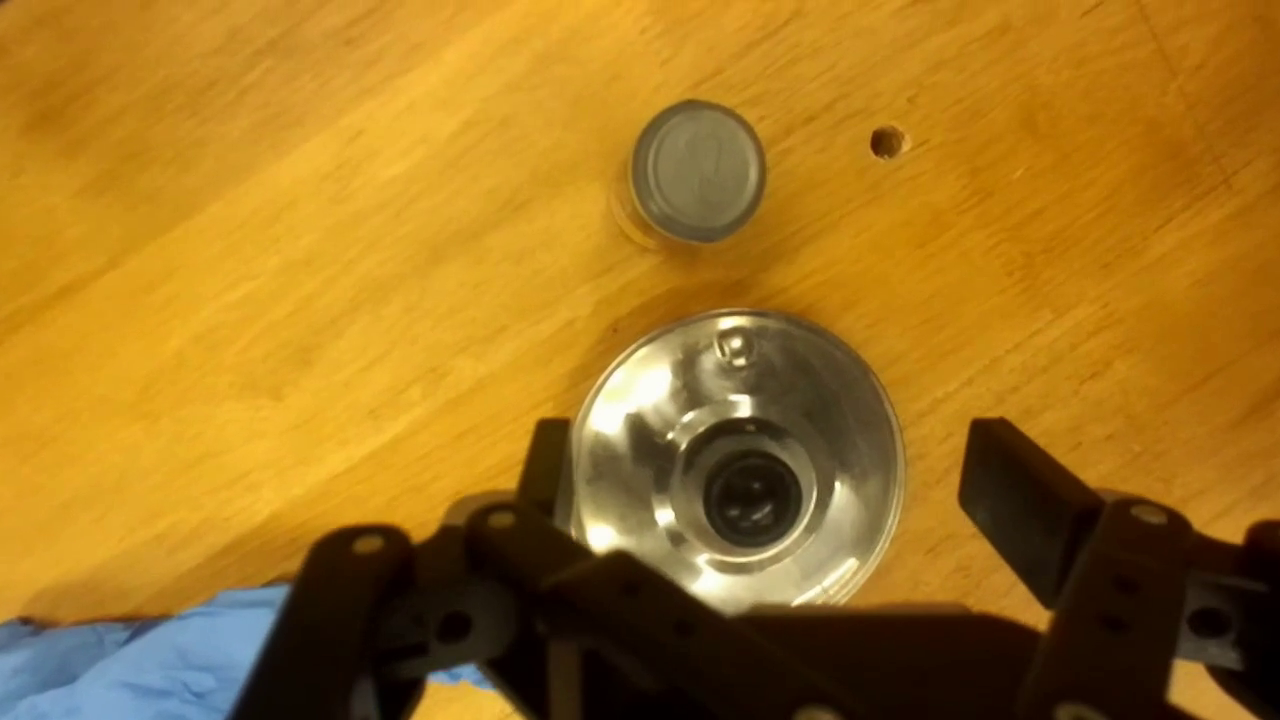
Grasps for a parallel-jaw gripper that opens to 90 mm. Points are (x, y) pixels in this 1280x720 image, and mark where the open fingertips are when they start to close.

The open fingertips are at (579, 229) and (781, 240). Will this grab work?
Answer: Yes

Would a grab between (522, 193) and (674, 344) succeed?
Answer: No

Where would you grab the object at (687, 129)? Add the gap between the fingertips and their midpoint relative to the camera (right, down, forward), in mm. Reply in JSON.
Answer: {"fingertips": [[608, 107], [756, 264]], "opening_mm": 51, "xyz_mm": [10, -42, 175]}

